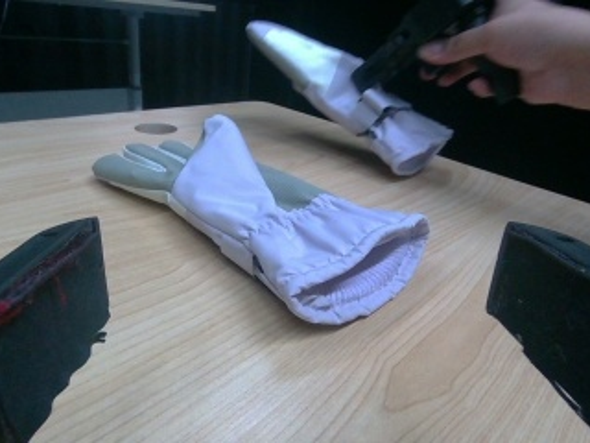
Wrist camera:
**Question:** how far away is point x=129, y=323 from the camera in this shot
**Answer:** 18.0cm

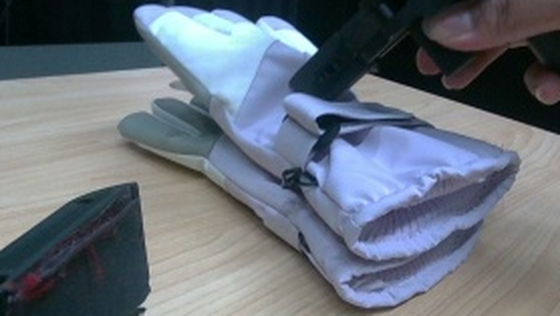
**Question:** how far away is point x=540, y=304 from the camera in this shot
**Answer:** 19.4cm

